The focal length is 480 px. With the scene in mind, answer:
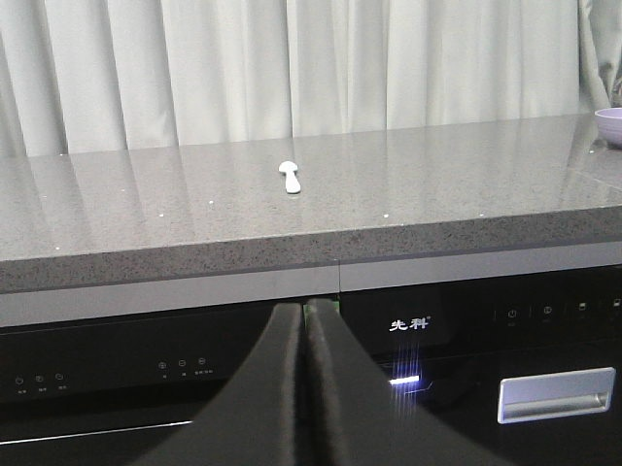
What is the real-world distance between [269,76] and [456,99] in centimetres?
45.3

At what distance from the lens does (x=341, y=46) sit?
112.2cm

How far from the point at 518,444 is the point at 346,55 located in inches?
33.05

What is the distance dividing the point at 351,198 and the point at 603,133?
0.49 meters

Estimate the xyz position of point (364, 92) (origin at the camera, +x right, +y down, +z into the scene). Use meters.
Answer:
(0.155, -0.286, 1.151)

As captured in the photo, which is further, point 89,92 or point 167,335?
point 89,92

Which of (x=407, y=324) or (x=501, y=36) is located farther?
(x=501, y=36)

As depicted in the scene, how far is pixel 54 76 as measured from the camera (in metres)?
1.13

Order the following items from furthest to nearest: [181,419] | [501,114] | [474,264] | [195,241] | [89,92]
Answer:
[501,114], [89,92], [181,419], [474,264], [195,241]

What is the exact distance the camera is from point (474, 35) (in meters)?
1.13

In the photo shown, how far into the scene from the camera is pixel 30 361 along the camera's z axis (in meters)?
0.60

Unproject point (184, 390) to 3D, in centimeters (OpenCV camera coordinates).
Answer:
(-14.9, 23.0, 63.3)

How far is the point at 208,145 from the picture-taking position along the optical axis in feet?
3.76

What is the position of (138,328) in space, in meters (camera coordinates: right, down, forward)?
(-0.197, 0.141, 0.599)

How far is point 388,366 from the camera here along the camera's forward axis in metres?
0.65

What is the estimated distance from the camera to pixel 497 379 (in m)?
0.67

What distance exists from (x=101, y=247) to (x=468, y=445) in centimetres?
56.6

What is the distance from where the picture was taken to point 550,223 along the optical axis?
0.58 meters

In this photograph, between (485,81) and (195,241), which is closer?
(195,241)

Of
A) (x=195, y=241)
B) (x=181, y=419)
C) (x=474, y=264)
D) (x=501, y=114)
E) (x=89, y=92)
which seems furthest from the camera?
(x=501, y=114)

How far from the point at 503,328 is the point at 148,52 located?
91.0 cm

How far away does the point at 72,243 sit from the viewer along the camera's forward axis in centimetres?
58.8

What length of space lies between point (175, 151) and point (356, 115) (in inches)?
16.97
